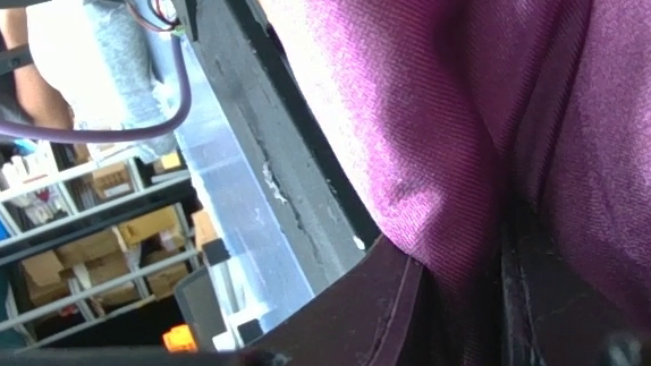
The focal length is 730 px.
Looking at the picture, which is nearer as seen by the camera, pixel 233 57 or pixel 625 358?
pixel 625 358

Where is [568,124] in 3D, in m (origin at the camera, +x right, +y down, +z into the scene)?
(0.039, -0.009, 0.112)

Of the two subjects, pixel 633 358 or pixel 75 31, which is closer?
pixel 633 358

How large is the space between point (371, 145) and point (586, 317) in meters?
0.04

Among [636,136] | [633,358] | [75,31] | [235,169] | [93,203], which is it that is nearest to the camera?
[633,358]

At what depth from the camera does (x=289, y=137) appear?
34.1cm

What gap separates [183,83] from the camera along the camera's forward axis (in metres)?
0.52

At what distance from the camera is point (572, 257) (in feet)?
0.39

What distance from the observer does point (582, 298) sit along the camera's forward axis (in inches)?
3.49

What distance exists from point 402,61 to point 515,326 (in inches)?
1.59

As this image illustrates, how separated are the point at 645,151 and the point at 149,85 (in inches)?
35.29

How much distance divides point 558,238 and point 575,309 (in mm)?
38

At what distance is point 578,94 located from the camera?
107 mm

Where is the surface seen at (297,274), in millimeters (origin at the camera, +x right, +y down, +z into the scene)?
(-14, 53, 446)

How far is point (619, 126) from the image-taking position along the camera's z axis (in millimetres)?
100

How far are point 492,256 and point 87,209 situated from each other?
5.16 m

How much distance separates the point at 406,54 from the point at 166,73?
77.7 centimetres

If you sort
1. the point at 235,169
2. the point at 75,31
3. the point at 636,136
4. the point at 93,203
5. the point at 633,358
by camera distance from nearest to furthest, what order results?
the point at 633,358 < the point at 636,136 < the point at 235,169 < the point at 75,31 < the point at 93,203

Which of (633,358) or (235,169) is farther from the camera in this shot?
(235,169)

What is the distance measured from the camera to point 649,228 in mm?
101

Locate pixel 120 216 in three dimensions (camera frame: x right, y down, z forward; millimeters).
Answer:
(-1299, 210, 5135)

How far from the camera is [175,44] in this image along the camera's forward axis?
55.1 centimetres

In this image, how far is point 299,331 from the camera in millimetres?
86
